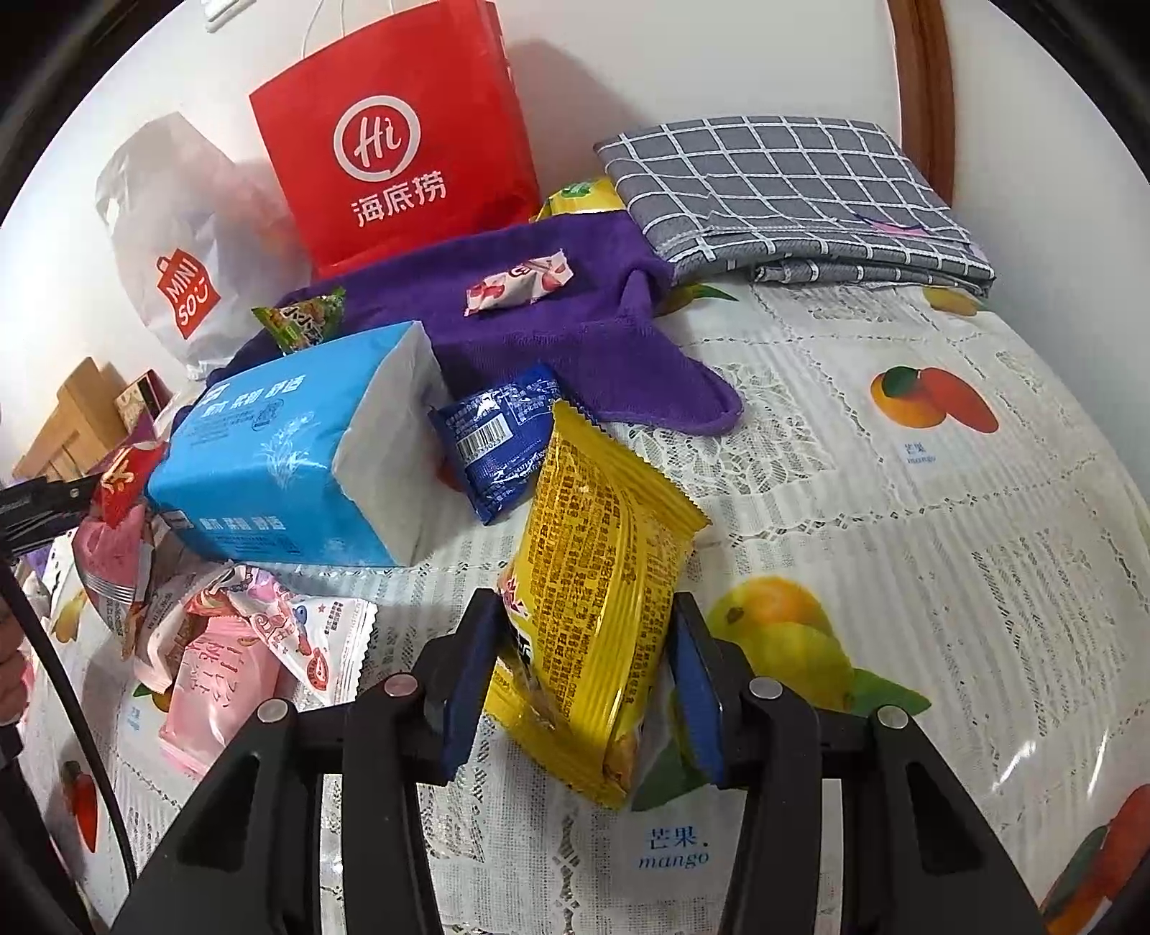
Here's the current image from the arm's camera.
Is the yellow snack bag at (596, 569) narrow enough to fit in a gripper that opens to 8 cm? Format: JSON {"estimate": true}
what's the camera-frame offset from the dark blue packet at (502, 439) to the yellow snack bag at (596, 569) (left/right, up/down, forward/back)? Report lengths in centimeters. Round it. Positive means right and up and forward. Format: JSON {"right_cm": 3, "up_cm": -4, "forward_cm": -6}
